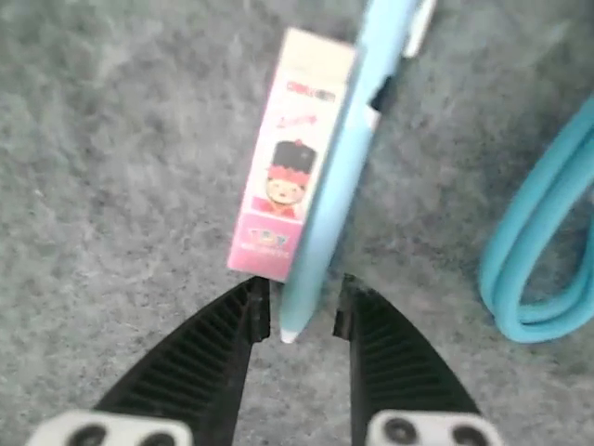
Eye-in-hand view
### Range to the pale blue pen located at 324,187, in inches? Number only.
4.5

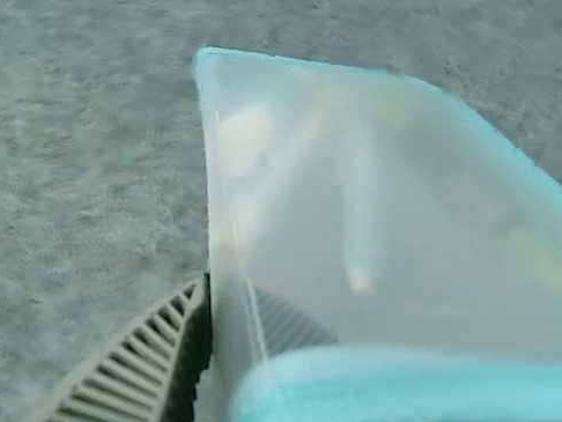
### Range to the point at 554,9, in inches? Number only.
14.1

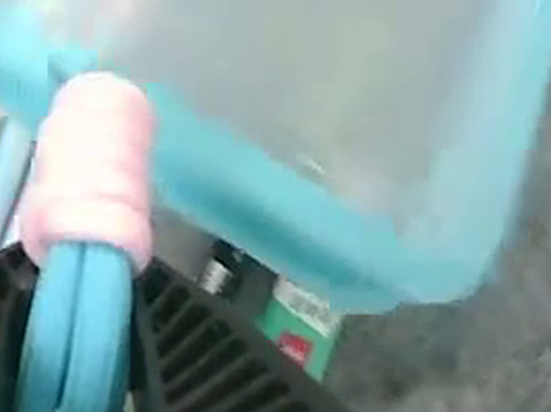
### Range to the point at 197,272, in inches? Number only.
10.0

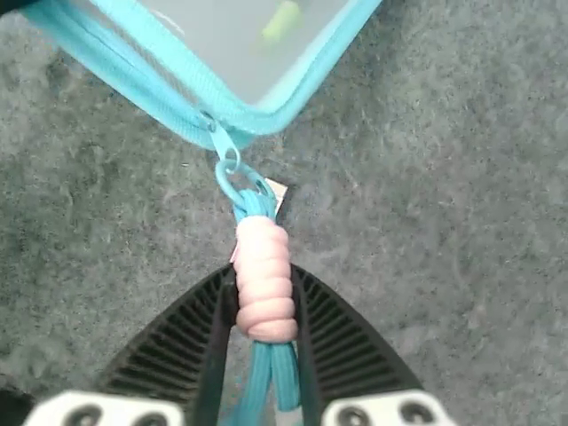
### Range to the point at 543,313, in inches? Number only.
11.8

